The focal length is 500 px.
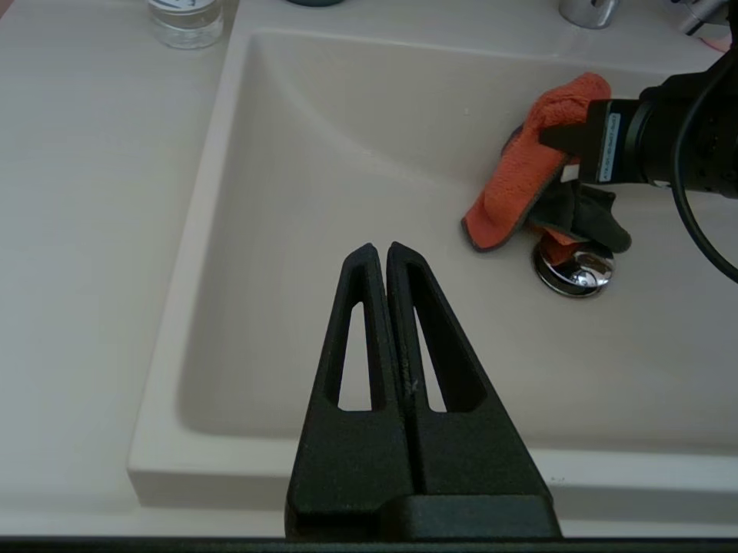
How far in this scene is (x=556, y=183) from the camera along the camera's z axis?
400 mm

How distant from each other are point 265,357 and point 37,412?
0.132m

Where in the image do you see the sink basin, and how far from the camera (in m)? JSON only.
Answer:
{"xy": [322, 200], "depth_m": 0.420}

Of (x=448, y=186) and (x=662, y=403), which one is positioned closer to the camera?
(x=662, y=403)

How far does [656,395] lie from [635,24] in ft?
1.081

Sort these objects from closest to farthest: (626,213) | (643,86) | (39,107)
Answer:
(39,107), (643,86), (626,213)

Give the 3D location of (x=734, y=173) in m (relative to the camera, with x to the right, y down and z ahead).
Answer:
(0.191, -0.054, 0.269)

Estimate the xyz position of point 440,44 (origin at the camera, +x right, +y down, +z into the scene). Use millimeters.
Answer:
(57, -189, 407)

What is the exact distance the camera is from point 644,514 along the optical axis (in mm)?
233

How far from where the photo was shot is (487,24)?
17.06 inches

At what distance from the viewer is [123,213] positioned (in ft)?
1.105

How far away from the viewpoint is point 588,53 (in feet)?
1.407

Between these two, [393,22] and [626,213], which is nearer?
[393,22]

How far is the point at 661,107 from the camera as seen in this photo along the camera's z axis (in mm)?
303

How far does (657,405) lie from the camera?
0.392 m

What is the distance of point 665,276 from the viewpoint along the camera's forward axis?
17.95 inches

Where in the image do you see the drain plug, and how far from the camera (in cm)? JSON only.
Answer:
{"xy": [574, 270], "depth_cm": 43.6}

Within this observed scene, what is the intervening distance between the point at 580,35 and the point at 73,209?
0.437m
